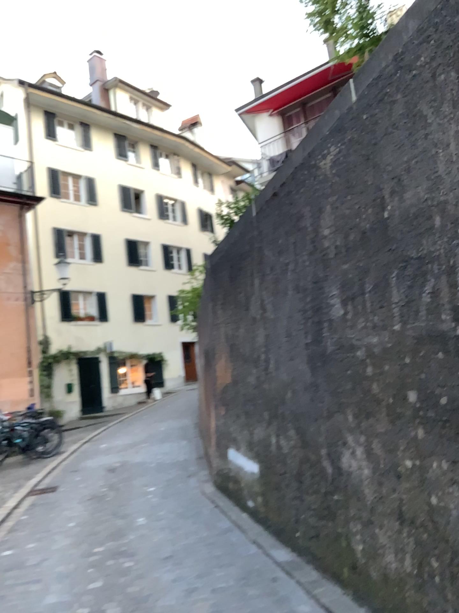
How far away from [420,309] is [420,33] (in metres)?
1.30

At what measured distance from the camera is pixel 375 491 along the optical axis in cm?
269

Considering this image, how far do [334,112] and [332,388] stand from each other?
1.72m

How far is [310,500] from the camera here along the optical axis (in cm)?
342

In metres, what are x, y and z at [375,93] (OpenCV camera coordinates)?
(0.80, -1.12, 2.81)

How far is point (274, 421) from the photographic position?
404 cm

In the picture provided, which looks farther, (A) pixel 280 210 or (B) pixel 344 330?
(A) pixel 280 210

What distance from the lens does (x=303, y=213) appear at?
145 inches

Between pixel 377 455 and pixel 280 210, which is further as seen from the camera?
pixel 280 210

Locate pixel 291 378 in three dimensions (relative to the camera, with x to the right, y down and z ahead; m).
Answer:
(0.46, 0.57, 3.76)

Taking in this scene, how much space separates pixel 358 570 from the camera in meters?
2.83

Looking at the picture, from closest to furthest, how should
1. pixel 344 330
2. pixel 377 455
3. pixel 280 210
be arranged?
1. pixel 377 455
2. pixel 344 330
3. pixel 280 210

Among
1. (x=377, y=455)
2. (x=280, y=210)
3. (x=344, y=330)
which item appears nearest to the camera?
(x=377, y=455)

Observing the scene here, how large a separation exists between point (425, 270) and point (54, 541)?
13.4 feet

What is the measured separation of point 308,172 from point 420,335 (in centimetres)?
166

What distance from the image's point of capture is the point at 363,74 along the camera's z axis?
2939 millimetres

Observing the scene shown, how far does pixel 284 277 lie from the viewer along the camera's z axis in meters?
3.94

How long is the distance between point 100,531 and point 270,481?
5.80 ft

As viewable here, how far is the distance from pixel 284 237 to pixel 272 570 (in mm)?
2409

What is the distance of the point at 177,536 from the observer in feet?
14.6

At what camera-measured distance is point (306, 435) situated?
3.52m

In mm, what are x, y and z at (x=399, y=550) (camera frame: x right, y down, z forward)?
(823, 1207, 2477)
